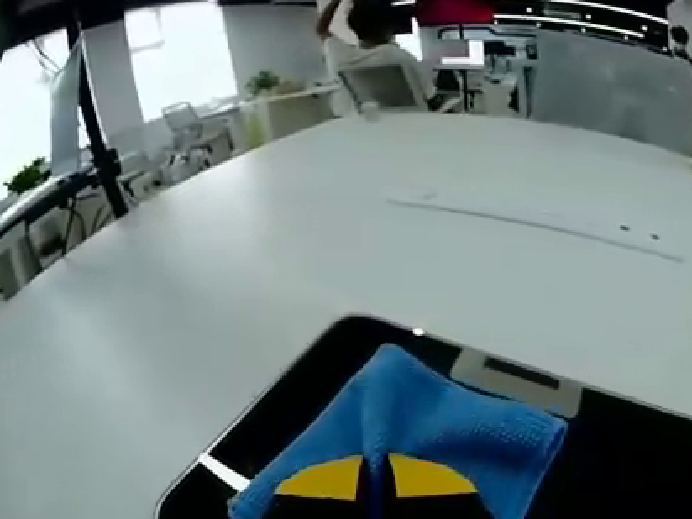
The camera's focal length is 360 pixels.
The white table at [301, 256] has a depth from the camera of two hundred eighty-seven millimetres.
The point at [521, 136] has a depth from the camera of five hundred seventy-five millimetres.
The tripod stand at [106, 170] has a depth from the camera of six hundred twenty-four millimetres.
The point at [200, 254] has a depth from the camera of three hundred twenty-five millimetres.
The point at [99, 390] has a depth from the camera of one hundred eighty-two millimetres.
